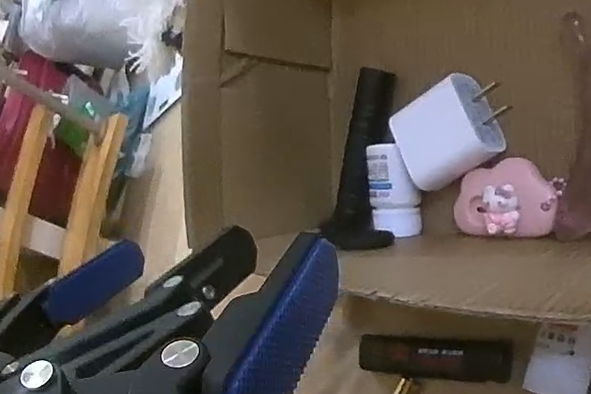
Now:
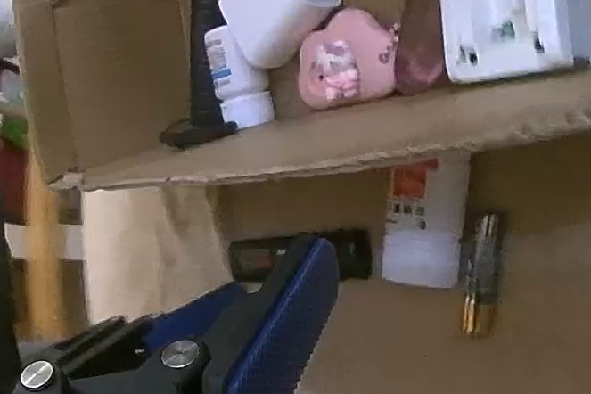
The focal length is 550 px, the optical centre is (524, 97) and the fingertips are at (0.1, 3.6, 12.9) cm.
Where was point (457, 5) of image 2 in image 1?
out of view
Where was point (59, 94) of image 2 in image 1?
[215, 168]
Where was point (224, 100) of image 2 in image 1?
[378, 208]
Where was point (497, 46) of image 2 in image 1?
out of view
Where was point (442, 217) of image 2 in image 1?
[586, 348]
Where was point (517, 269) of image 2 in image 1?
out of view
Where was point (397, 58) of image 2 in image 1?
[558, 210]
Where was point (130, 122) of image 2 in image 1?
[274, 204]
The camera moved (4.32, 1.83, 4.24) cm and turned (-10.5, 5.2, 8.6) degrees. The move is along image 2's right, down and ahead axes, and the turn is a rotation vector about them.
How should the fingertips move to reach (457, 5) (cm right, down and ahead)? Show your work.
Match in image 1: out of view, so can't triangulate
Estimated depth ≈ 16.6 cm
Right of the camera = (x - centre x) × depth / focal length = (457 - 524) × 16.6 / 550 = -2.0 cm
Down from the camera = (y - centre y) × depth / focal length = (5 - 97) × 16.6 / 550 = -2.8 cm
From the fingertips = (right, down, depth) - fingertips = (-2.0, -2.8, 16.6) - (0.1, 3.6, 12.9) = (-2.1, -6.4, 3.7) cm
Between the fingers? no
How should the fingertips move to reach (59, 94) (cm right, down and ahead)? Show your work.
Match in image 1: (215, 168)
Lens distortion: too large to triangulate
Estimated depth ≈ 18.1 cm
Right of the camera ≈ -20.9 cm
Down from the camera ≈ -0.1 cm
From the fingertips = (right, down, depth) - fingertips = (-20.9, -0.1, 18.1) - (0.1, 3.6, 12.9) = (-21.0, -3.7, 5.2) cm
Between the fingers? no
